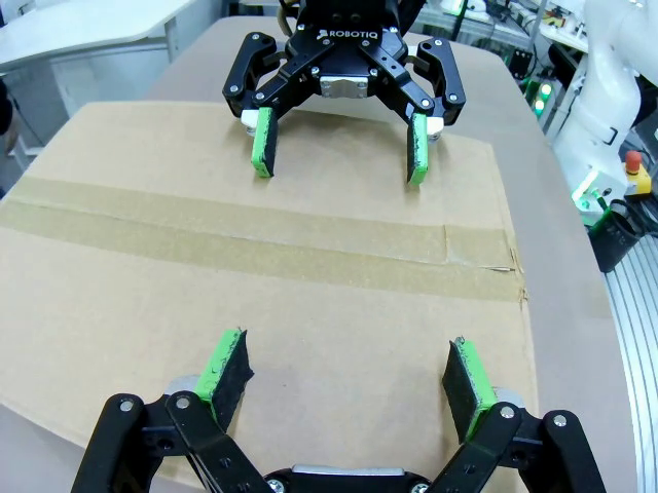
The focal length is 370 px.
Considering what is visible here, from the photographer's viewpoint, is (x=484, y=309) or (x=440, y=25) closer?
(x=484, y=309)

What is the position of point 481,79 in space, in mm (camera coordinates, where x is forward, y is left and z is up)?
(548, -255, 289)

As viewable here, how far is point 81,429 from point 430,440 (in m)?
0.144

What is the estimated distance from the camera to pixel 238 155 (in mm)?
225

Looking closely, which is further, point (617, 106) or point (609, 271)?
point (609, 271)

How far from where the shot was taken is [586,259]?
1.081ft

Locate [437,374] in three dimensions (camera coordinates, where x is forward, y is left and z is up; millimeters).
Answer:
(149, -46, -52)

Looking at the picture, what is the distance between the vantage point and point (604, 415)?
22.9 centimetres

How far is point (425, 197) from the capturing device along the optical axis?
21.4cm

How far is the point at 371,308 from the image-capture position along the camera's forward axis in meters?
0.167

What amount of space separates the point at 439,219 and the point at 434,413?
10.8cm

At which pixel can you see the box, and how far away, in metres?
(308, 299), 0.167 metres

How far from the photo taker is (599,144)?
1.609ft

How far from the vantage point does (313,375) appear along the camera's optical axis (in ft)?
0.480

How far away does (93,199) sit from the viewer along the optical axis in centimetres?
19.4

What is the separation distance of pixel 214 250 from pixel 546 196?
374mm

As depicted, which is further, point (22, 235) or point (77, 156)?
point (77, 156)

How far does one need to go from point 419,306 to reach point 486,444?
9.7 centimetres
